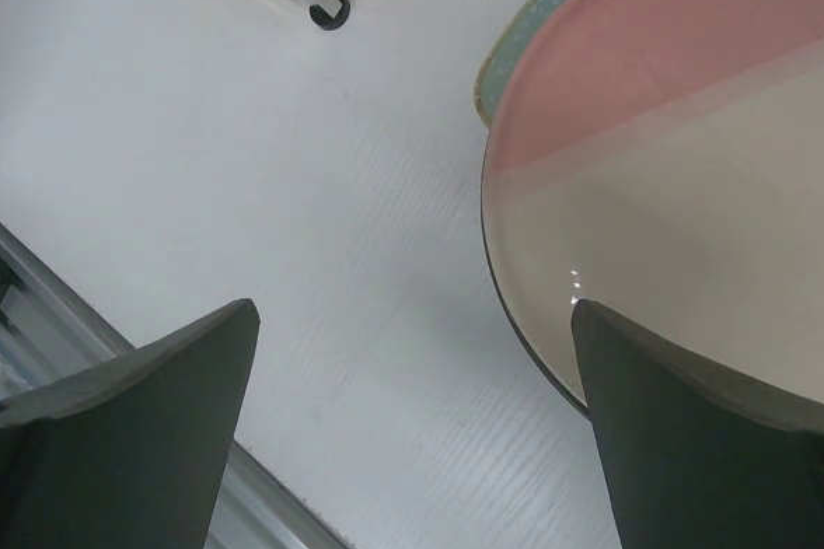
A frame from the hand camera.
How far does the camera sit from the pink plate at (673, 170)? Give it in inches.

8.1

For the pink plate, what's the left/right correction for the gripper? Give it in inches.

right 3.9

